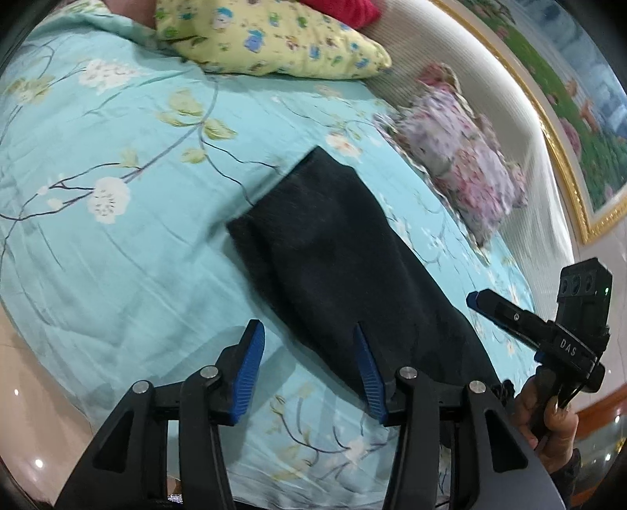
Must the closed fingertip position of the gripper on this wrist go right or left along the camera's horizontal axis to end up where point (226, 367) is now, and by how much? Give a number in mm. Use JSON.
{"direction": "left", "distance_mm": 30}

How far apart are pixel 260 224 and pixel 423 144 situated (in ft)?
1.575

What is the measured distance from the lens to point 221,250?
0.466 ft

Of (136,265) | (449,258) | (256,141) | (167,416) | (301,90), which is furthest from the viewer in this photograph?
(449,258)

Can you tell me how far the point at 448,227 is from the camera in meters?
0.436

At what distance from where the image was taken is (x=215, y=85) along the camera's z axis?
0.670 feet

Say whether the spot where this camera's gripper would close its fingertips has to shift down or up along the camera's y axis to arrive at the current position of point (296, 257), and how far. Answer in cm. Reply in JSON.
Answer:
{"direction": "up", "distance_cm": 3.9}

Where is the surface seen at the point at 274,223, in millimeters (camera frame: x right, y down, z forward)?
(-19, -23, 133)

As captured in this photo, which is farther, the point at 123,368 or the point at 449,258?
the point at 449,258

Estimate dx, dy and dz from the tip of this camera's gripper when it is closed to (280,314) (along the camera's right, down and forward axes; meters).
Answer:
(-0.017, -0.004, 0.017)

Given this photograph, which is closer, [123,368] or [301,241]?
[123,368]

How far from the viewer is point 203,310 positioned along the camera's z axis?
0.123m

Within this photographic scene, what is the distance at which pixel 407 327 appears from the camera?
0.625ft

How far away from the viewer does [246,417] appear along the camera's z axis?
11.4 cm

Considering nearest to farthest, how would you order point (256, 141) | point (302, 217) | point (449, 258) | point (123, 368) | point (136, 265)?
point (123, 368)
point (136, 265)
point (302, 217)
point (256, 141)
point (449, 258)

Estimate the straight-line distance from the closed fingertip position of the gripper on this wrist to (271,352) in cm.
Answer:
2.8

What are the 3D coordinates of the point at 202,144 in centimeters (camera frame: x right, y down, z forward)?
(-8.3, -9.5, 16.3)

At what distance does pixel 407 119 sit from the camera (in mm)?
446

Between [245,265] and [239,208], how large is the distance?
42 millimetres

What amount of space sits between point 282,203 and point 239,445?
14.3cm

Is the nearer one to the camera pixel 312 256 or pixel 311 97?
pixel 312 256

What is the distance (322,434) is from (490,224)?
0.619 metres

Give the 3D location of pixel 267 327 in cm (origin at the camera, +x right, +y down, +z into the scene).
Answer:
(-2.4, 3.8, 14.1)

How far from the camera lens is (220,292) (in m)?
0.132

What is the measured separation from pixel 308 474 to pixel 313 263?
0.467 feet

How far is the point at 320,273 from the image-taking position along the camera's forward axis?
14.8 centimetres

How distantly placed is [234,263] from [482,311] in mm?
193
